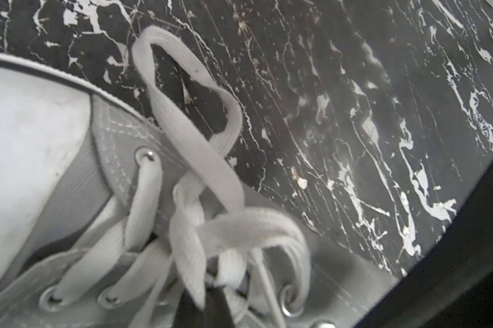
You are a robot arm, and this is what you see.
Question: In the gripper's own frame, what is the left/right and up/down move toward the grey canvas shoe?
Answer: left by 5.0 centimeters / up by 2.8 centimeters

